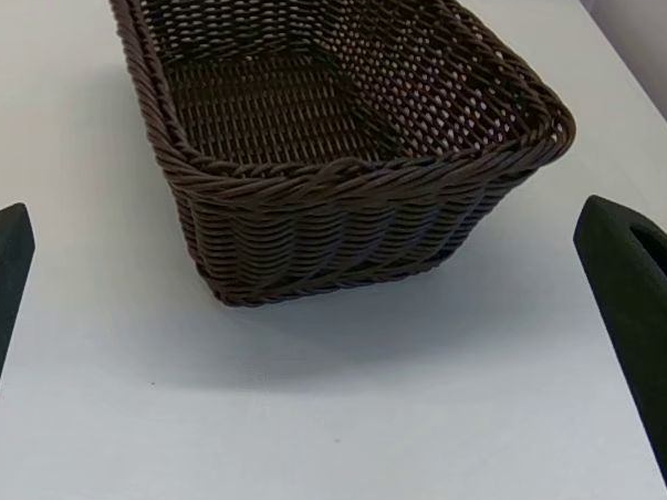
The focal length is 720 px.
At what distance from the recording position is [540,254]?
398 millimetres

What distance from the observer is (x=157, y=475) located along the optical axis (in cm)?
26.8

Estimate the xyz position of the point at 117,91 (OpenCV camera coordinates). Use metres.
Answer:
(-0.151, -0.111, 0.483)

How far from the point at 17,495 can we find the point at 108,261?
5.22 inches

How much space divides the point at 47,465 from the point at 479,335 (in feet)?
0.66

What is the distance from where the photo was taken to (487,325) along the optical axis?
352 millimetres

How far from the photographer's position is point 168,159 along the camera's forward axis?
27.2 centimetres

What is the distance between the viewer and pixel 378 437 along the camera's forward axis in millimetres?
296

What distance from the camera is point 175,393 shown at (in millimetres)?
299

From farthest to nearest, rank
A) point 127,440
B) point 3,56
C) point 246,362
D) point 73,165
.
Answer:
point 3,56 > point 73,165 > point 246,362 > point 127,440

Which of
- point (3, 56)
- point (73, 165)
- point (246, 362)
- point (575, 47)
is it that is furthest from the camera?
point (575, 47)

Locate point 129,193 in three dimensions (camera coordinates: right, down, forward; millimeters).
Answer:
(-117, -33, 398)

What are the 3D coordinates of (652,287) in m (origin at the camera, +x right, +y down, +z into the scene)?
(0.043, 0.005, 0.105)

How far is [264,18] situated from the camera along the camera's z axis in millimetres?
501

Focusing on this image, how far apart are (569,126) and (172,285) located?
196mm

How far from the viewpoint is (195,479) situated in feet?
0.89

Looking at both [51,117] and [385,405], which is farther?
[51,117]

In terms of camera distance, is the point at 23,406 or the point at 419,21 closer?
the point at 23,406

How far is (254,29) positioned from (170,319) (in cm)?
25.6

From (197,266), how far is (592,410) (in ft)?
0.60

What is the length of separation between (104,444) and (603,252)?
0.718ft

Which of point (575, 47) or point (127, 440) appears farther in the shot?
point (575, 47)

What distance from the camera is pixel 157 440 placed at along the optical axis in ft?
0.92
